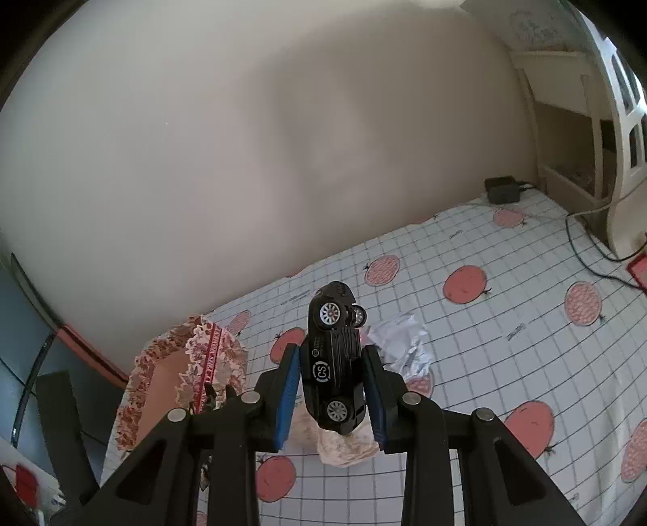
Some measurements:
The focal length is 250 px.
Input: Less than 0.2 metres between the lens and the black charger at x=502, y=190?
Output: no
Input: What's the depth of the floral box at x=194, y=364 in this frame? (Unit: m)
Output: Close to 0.304 metres.
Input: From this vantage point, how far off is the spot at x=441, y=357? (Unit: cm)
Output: 26.2 centimetres or so.
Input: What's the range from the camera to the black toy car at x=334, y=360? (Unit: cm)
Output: I'd say 10.4 centimetres.
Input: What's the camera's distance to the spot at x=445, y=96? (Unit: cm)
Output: Maybe 33.7 centimetres.
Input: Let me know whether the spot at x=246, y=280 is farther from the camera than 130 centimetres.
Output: no
